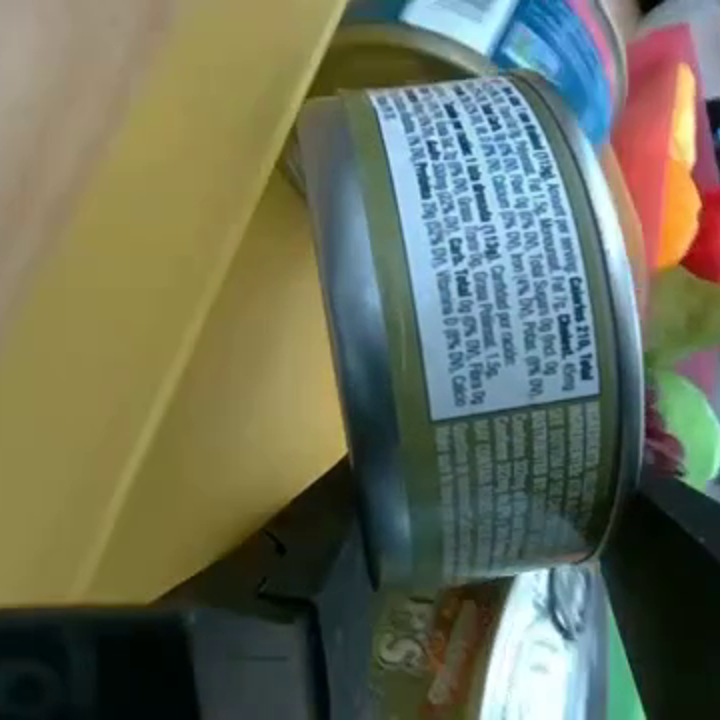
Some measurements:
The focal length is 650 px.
Operator: Jaw opening for the green paper label? [millimetres] A rough figure will do.
Robot: 28 mm.
Operator: Depth of the green paper label from the viewer? [millimetres] A rough figure will do.
Robot: 78 mm.
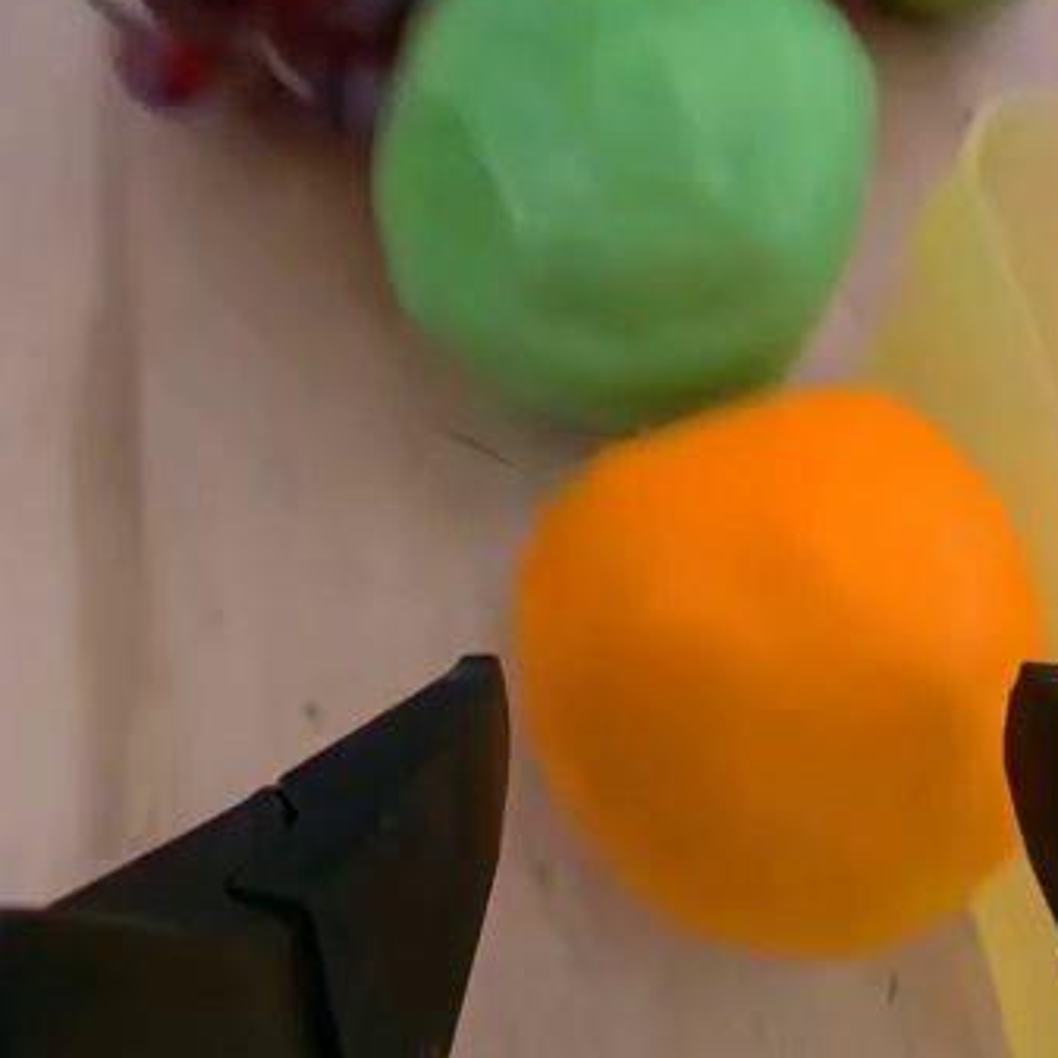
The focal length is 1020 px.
Operator: Jaw opening for the orange? [millimetres] A rough figure will do.
Robot: 63 mm.
Operator: Depth of the green apple from the viewer? [millimetres] A rough figure will do.
Robot: 129 mm.
